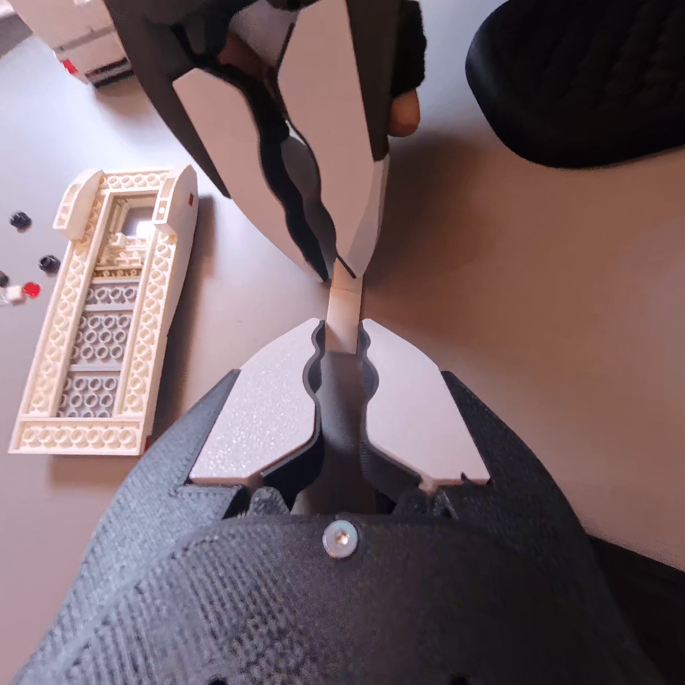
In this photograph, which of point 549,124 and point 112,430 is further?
point 549,124

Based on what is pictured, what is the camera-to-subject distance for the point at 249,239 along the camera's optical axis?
170mm

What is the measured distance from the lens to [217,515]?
0.186 ft

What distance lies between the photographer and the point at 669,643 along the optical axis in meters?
0.09

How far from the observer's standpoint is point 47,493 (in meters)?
0.14

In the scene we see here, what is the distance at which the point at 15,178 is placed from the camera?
19.8cm

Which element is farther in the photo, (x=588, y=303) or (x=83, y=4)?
(x=83, y=4)

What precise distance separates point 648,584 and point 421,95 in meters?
0.26

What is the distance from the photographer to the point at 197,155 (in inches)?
4.61

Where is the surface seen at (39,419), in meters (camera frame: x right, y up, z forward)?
(-0.143, -0.036, 0.136)

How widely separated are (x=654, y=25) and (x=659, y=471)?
0.770 ft

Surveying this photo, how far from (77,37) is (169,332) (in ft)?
0.70

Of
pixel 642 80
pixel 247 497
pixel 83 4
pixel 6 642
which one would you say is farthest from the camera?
pixel 83 4

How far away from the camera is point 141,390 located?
0.14 m

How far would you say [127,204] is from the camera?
0.18 m

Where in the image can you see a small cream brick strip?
[343, 315]

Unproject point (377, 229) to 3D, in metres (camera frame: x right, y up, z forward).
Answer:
(0.015, 0.048, 0.124)

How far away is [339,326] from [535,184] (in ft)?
0.45
